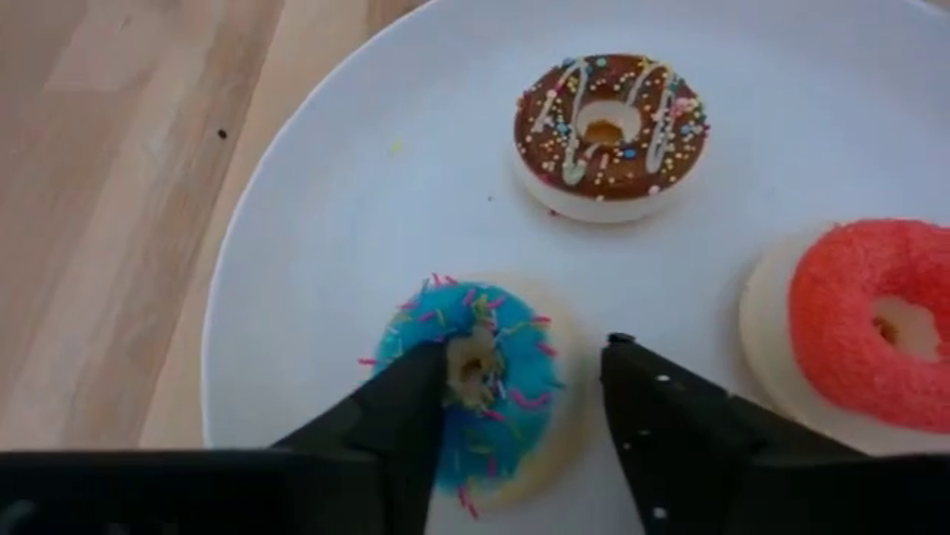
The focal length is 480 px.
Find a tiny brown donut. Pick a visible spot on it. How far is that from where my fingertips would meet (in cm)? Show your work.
Where the fingertips would meet: at (524, 352), depth ≈ 10.9 cm
Tiny brown donut: at (612, 128), depth ≈ 10.7 cm
Forward = object depth − fingertip depth = 10.7 − 10.9 = -0.2 cm
Right of the fingertips ≈ 2.0 cm
Down from the fingertips ≈ -5.0 cm
Straight-line distance = √(forward² + right² + down²) = √((-0.2)² + 2.0² + (-5.0)²) = 5.4 cm
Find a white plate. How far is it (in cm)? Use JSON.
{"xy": [817, 73], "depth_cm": 11.1}
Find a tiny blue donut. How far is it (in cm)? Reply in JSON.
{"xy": [502, 388], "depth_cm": 9.3}
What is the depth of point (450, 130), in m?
0.123
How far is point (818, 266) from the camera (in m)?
0.087
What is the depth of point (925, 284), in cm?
8.2
